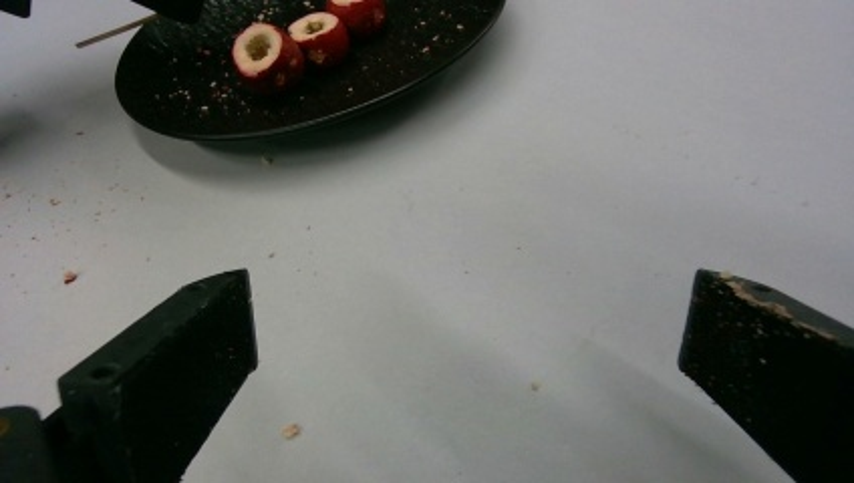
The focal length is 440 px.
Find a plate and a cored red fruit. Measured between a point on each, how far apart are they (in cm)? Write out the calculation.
Plate: at (186, 97), depth ≈ 21.3 cm
Cored red fruit: at (268, 59), depth ≈ 18.9 cm
Gap across the image ≈ 5.0 cm
Depth gap = 21.3 - 18.9 = 2.4 cm
Straight-line distance = √(gap across the image² + depth gap²) = √(5.0² + 2.4²) = 5.5 cm
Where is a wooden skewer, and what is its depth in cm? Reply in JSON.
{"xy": [105, 35], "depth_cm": 31.0}
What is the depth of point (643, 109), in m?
0.177
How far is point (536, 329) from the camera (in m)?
0.128
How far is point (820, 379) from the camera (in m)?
0.062
